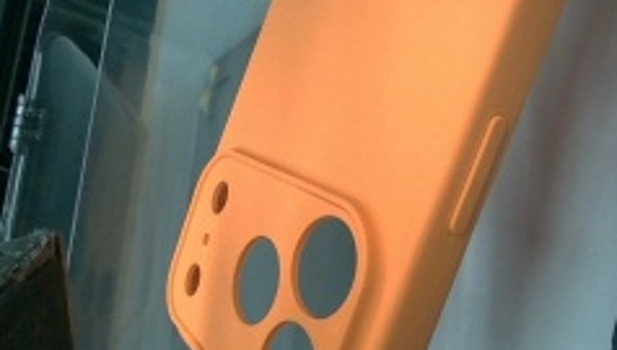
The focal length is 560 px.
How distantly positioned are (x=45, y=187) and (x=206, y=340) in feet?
0.73

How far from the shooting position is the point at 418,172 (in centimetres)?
8.7

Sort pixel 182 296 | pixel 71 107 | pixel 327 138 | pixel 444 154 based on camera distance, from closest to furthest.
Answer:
pixel 444 154
pixel 327 138
pixel 182 296
pixel 71 107

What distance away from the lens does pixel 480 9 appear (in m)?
0.09

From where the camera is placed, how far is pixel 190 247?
13.3 cm

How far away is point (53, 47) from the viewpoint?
1.022 feet

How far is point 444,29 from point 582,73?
0.07 m

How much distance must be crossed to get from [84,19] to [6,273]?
0.27 metres

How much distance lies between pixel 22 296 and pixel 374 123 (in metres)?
0.06

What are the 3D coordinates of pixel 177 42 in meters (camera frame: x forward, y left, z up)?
(0.325, 0.075, 0.075)

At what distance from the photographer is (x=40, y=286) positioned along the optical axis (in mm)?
79

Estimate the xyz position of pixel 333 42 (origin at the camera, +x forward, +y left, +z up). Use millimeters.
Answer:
(115, -5, 26)

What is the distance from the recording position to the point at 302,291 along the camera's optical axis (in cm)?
10.2

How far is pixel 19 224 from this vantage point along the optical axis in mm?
288

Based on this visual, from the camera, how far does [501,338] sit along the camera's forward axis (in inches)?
5.82

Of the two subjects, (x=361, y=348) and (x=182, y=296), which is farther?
(x=182, y=296)

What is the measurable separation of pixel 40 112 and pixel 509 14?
278 mm

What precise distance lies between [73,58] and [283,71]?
0.23m

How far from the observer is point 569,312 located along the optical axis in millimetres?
135

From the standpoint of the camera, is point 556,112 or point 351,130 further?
point 556,112

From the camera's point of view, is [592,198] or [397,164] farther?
[592,198]

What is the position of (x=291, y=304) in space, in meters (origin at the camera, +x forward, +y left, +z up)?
(0.098, 0.003, -0.023)

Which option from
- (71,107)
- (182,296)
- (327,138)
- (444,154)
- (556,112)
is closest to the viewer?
(444,154)
